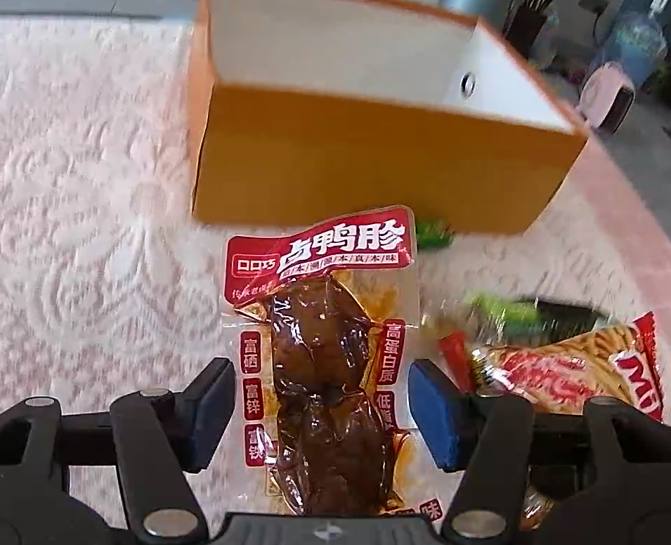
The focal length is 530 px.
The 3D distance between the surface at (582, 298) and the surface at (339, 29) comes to 34.1 centimeters.
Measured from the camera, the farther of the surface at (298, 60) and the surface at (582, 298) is the surface at (298, 60).
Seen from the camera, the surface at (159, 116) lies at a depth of 42.4 centimeters.
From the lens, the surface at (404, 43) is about 50.1 centimeters away.
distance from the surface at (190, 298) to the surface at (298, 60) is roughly 29.1 centimeters
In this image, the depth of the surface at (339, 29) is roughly 47.4 centimeters.
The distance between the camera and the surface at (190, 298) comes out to 31.9 centimeters.
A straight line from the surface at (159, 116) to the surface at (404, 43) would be 25.8 centimeters long.
